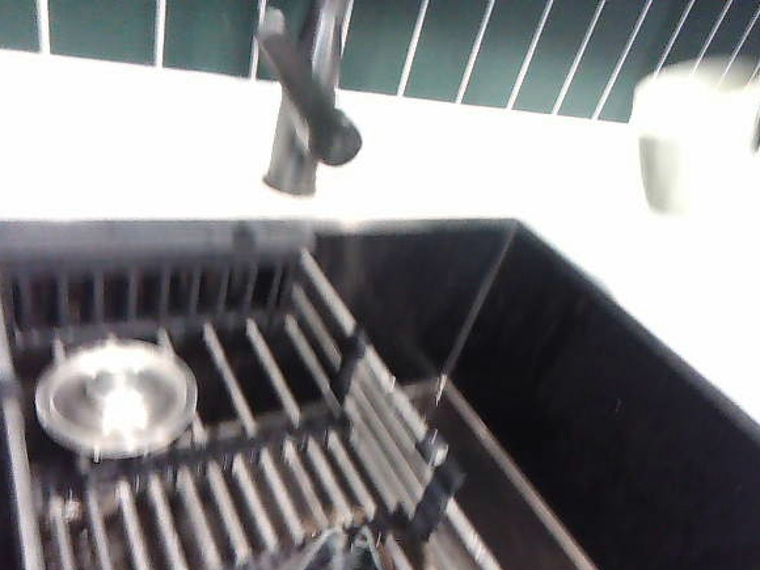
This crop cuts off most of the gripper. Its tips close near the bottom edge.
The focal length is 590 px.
Does the direction the gripper faces take it within 1.2 inches of the faucet?
no
Would the hand remain short of the faucet following a 20 inches forward move along its axis?
no
